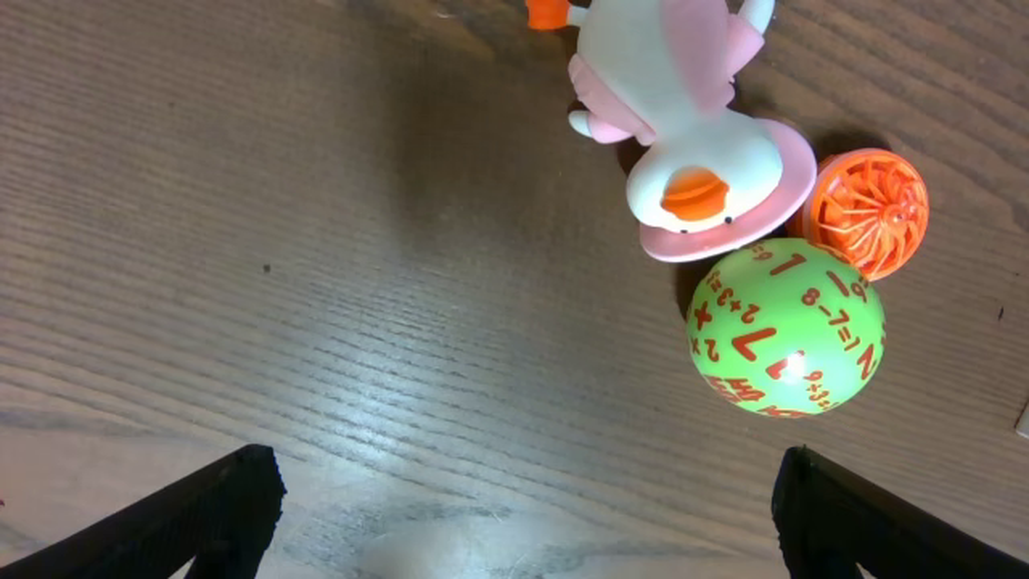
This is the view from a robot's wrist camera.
Question: distance from camera to the pink-and-white duck toy at column 724, row 174 (inches)?
Answer: I'd say 6.6 inches.

Question: Would you mind estimating how wide the green numbered ball at column 783, row 316 is (inches)?
Answer: It measures about 2.4 inches.

Question: What's the camera depth reading for the green numbered ball at column 783, row 316 (inches)?
Answer: It's 6.5 inches away.

